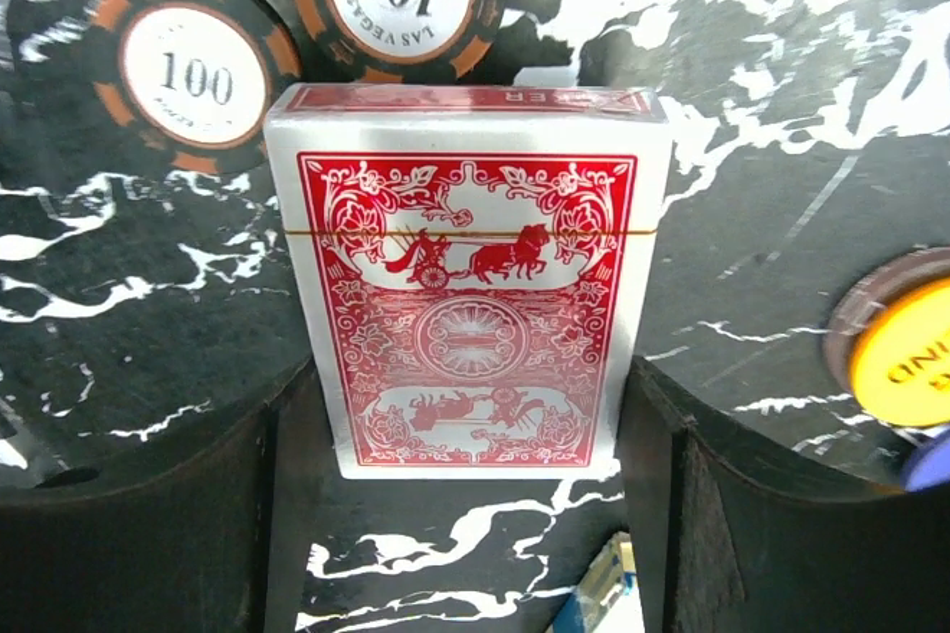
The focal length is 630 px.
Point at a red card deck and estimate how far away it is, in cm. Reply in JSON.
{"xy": [471, 194], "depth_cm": 10.4}
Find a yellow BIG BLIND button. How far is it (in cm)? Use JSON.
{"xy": [946, 348], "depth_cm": 16.1}
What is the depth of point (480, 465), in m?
0.145
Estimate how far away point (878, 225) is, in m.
0.152
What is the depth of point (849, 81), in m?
0.132
